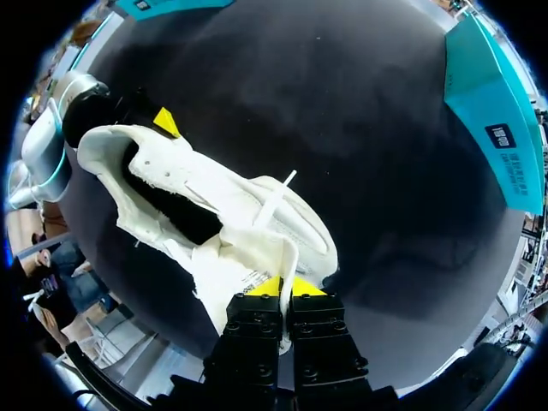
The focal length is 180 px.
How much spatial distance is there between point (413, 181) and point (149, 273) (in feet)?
1.364

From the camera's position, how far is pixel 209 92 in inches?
6.99

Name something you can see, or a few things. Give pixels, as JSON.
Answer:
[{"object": "soft tongue", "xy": [287, 258]}]

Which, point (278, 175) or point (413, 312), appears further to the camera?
point (413, 312)

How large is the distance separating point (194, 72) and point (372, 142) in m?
0.256

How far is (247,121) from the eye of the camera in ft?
0.603

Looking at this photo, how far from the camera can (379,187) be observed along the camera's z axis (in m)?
0.190

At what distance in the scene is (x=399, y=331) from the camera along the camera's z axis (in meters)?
0.224

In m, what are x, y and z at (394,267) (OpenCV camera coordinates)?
(0.147, 0.077, 0.204)

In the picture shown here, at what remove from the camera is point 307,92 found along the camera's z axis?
17.6cm

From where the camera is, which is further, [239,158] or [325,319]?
[239,158]

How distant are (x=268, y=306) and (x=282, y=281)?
2.7 cm

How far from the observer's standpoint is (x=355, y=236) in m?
0.200

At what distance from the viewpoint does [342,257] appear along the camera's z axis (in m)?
0.204

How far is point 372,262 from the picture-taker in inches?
8.03

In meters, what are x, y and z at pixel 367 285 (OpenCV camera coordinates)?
(0.109, 0.100, 0.209)

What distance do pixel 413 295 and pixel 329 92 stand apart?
31.9 cm

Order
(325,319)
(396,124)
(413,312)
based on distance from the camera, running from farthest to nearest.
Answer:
(413,312), (396,124), (325,319)
